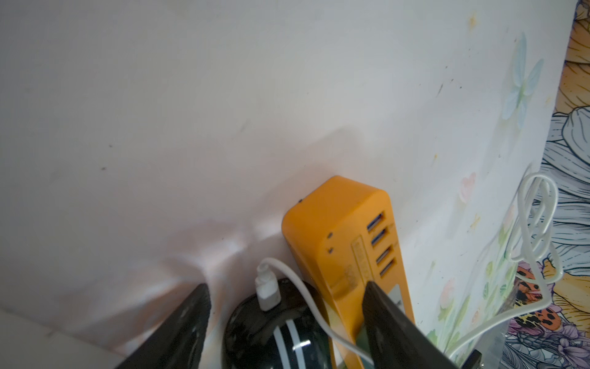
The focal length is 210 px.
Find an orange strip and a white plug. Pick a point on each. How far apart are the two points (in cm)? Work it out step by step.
Orange strip: pixel (338, 229), depth ≈ 9.4 cm
White plug: pixel (268, 289), depth ≈ 9.8 cm
Offset in the image plane ≈ 4.2 cm
Depth offset = 9.8 - 9.4 = 0.4 cm
Distance = √(offset in the image plane² + depth offset²) = √(4.2² + 0.4²) = 4.2 cm
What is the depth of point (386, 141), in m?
0.14
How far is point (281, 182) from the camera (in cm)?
10.6
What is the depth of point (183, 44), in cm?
7.4
